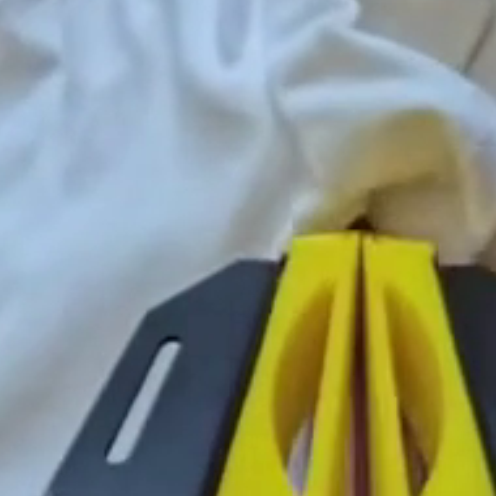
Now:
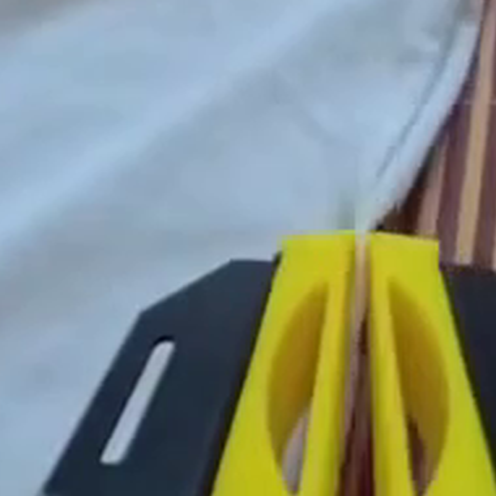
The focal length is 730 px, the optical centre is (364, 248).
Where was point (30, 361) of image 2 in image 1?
out of view
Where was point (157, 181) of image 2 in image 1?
out of view
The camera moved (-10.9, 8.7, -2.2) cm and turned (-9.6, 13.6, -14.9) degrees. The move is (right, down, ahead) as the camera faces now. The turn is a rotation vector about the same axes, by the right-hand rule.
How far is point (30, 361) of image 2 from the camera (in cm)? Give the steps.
Match in image 1: out of view, so can't triangulate
Depth by eye ≈ 22.7 cm
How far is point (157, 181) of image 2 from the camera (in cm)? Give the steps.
Match in image 1: out of view, so can't triangulate
Depth by eye ≈ 23.4 cm
